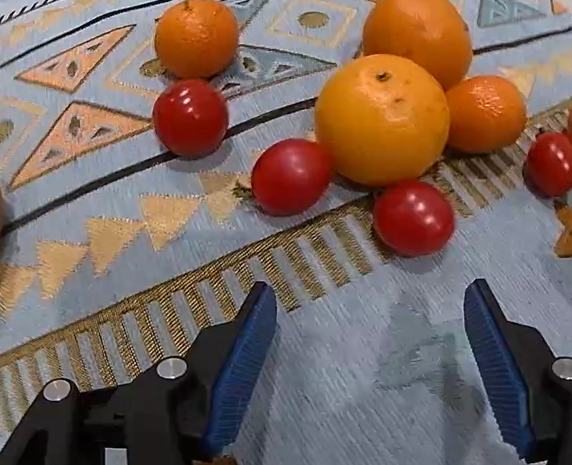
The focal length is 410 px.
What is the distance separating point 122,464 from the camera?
121mm

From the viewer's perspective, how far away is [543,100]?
202 mm

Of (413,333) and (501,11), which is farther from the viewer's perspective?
(501,11)

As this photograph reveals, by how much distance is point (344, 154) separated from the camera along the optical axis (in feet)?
0.498

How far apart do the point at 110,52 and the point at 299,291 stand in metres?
0.180

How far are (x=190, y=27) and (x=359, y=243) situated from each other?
13.1cm

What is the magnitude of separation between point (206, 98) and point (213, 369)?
11.6cm

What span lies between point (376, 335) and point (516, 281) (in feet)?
0.212

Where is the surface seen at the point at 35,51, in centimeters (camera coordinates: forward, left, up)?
(21.8, 17.3, 11.0)

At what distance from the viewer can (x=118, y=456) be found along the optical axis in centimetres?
12.2

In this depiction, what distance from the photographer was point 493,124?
15.6 cm

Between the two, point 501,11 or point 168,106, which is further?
point 501,11

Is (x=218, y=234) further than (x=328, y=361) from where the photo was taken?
Yes

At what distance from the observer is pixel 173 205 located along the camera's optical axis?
169 mm

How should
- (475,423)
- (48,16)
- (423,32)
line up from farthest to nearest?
1. (48,16)
2. (423,32)
3. (475,423)

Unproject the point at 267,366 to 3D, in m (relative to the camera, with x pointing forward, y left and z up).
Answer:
(0.139, 0.008, -0.046)

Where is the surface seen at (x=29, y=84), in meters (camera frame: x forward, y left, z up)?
(0.205, 0.162, 0.081)

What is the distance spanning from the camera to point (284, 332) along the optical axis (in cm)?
14.4

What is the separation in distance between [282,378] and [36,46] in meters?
0.252

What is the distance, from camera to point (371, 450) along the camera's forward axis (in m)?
0.123

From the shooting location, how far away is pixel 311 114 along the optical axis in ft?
0.635

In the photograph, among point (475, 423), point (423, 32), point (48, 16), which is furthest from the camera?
point (48, 16)

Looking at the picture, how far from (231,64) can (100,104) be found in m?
0.075
